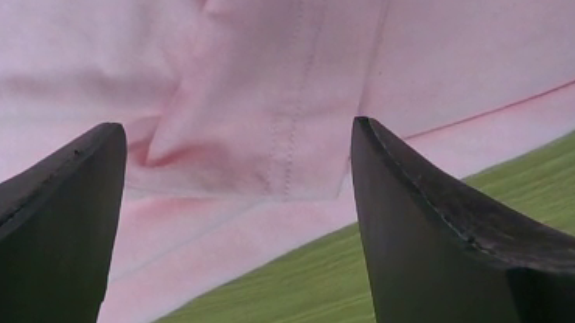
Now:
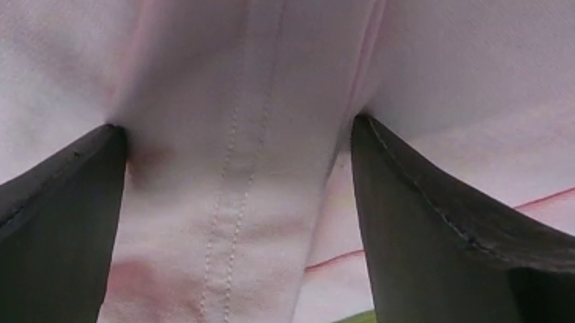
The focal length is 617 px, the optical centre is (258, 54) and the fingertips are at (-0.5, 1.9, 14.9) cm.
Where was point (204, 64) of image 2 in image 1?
out of view
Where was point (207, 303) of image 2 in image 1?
[272, 173]
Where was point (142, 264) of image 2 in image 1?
[221, 144]
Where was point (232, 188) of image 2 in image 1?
[294, 72]
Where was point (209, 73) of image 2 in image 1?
out of view
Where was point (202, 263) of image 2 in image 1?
[269, 140]
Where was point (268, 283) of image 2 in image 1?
[321, 155]
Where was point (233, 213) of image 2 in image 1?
[295, 95]
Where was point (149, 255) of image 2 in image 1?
[228, 136]
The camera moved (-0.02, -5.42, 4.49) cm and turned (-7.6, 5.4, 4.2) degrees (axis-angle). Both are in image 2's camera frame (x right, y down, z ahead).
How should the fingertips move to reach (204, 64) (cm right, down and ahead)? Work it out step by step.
In image 1: out of view, so can't triangulate
Depth by eye ~ 13.0 cm
Right of the camera = (x - centre x) * depth / focal length = (204 - 258) * 13.0 / 617 = -1.1 cm
Down from the camera = (y - centre y) * depth / focal length = (64 - 54) * 13.0 / 617 = 0.2 cm
From the fingertips = (right, down, depth) - fingertips = (-1.1, 0.2, 13.0) - (-0.5, 1.9, 14.9) = (-0.6, -1.7, -1.9) cm
Would the fingertips close on that exact spot? no
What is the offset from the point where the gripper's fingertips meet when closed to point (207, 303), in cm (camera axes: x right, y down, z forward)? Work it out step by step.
In image 1: (272, 173)
Lens distortion: small
Corrected for the turn = (272, 173) rotated by (7.6, -5.4, -4.2) degrees = (220, 91)
Disparity in y = 91 - 303 = -212 px
Pixels from centre = 91 - 54 = 37 px
Depth = (focal length * move down - pixels from centre * move ahead) / disparity = (617 * (-5.42) - 37 * 4.49) / (-212) = (-3344.14 - 166.13) / (-212) = -3510.27 / (-212) = 16.6 cm
Right of the camera = (x - centre x) * depth / focal length = (207 - 258) * 16.6 / 617 = -1.4 cm
Down from the camera = (y - centre y) * depth / focal length = (303 - 54) * 16.6 / 617 = 6.7 cm
From the fingertips = (right, down, depth) - fingertips = (-1.4, 6.7, 16.6) - (-0.5, 1.9, 14.9) = (-0.9, 4.8, 1.7) cm
Would the fingertips close on that exact spot? no
